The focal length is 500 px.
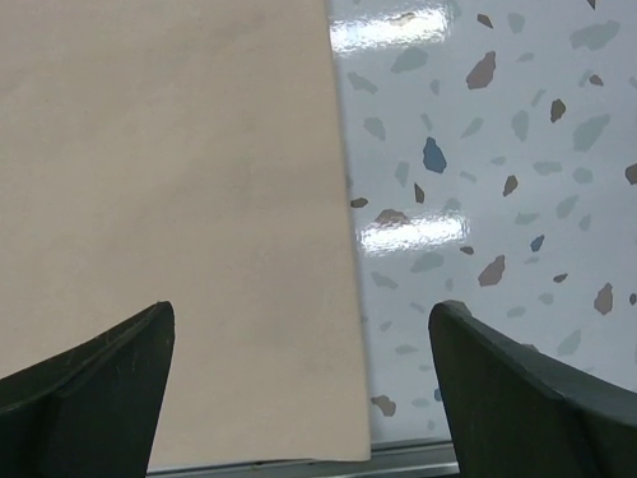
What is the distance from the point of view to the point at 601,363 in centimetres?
32.9

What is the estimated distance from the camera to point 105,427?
0.314 feet

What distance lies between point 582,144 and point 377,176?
120 millimetres

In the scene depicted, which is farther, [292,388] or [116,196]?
[292,388]

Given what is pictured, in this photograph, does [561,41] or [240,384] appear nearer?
[561,41]

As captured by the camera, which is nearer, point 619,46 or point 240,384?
point 619,46

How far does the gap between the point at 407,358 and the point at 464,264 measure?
7.2 cm

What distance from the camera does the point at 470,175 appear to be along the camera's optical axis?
300mm

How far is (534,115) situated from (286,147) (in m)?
0.144

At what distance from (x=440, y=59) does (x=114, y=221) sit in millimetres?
214

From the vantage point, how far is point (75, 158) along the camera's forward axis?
0.295 meters

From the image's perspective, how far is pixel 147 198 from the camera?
30.1 cm

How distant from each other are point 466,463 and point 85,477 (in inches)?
3.23

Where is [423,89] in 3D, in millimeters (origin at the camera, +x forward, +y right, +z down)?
(289, 60, -85)

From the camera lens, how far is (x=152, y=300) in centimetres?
31.6

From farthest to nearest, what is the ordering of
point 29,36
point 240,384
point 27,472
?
point 240,384, point 29,36, point 27,472

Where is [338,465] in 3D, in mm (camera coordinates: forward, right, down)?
(349, 14, 161)

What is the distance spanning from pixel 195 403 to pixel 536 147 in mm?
271

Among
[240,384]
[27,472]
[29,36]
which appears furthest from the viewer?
[240,384]

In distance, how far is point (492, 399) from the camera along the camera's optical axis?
0.326 ft

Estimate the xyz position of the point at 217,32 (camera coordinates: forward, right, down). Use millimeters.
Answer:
(279, -56, -114)

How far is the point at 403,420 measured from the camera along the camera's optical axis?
34.0 cm

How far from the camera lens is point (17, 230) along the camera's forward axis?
0.305 meters
